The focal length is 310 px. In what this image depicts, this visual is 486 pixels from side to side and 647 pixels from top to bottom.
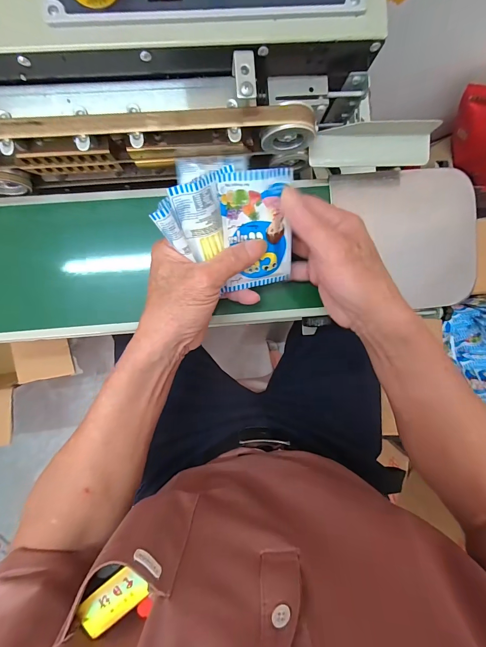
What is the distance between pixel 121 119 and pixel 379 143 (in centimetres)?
24.3

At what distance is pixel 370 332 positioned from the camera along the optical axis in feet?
0.890

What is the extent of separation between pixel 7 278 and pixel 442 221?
2.197 ft

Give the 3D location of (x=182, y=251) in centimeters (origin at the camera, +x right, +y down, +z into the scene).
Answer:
(-5.1, -6.1, 26.5)

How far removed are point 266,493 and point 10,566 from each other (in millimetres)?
211

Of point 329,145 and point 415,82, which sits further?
point 415,82

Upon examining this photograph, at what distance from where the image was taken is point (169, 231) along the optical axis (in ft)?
0.828

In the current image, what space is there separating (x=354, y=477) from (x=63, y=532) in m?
0.278

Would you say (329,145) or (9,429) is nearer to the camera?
(329,145)

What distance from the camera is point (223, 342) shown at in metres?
1.023

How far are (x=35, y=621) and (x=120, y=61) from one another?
1.326 ft

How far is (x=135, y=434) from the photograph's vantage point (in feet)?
0.942

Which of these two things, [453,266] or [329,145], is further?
[453,266]

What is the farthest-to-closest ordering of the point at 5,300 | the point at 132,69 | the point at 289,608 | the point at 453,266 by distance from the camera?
the point at 5,300 → the point at 453,266 → the point at 132,69 → the point at 289,608

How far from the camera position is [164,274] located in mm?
259

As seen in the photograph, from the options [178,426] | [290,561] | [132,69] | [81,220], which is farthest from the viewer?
[81,220]

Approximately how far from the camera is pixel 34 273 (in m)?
0.586

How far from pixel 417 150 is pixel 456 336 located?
0.474m

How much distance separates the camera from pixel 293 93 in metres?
0.270

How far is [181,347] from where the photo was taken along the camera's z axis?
277mm

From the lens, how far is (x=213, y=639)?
166 mm

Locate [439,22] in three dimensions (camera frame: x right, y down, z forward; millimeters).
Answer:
(432, -661, 689)

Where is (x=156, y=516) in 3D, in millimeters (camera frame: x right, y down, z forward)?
(-67, 148, 241)
